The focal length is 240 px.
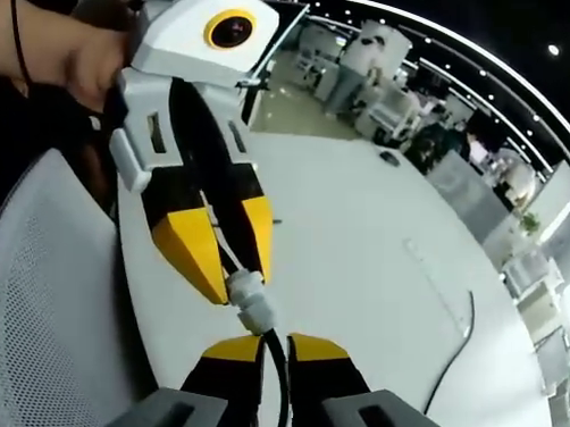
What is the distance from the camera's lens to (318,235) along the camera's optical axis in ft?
1.476

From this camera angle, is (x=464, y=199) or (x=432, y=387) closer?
(x=432, y=387)

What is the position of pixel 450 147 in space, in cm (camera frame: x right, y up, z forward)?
(173.1, 69.3, 200.5)

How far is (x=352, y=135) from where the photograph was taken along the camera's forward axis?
3.353 meters

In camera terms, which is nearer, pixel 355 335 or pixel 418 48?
pixel 355 335

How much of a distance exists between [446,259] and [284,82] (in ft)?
14.679

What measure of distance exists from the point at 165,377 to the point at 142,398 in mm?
43

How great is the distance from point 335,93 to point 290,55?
2.079m

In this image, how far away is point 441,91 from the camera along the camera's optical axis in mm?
2650

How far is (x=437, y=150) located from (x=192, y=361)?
2735 millimetres

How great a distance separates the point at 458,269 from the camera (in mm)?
595

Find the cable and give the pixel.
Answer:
(284, 386)

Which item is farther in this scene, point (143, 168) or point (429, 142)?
point (429, 142)

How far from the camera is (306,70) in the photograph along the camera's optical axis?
13.963 feet

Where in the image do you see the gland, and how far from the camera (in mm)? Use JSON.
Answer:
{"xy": [248, 298], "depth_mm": 104}

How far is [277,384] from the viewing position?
238mm

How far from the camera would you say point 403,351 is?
0.332 metres

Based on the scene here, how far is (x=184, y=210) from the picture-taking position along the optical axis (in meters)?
0.091

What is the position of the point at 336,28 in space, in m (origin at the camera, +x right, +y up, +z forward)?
(1.224, 4.063, 4.067)
